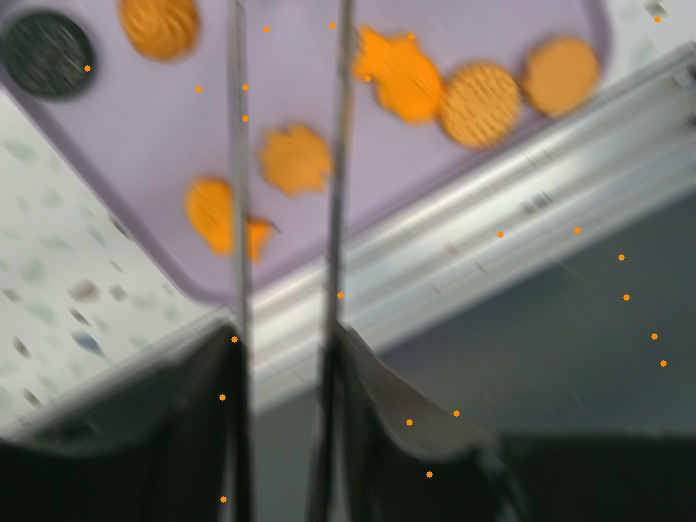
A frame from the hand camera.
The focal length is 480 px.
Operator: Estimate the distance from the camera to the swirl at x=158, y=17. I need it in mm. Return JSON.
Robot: {"answer_mm": 249}
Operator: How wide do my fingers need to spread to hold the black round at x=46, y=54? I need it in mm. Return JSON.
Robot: {"answer_mm": 47}
